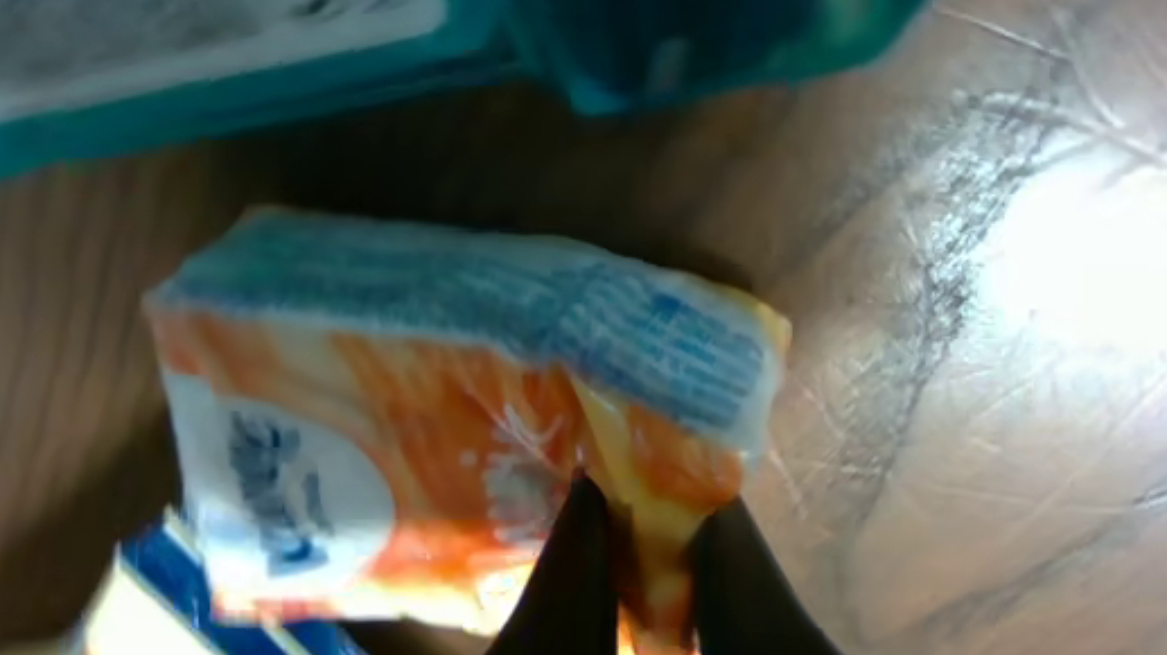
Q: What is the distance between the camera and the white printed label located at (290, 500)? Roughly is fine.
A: ~0.09 m
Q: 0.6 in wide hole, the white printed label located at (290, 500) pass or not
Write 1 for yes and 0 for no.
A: 0
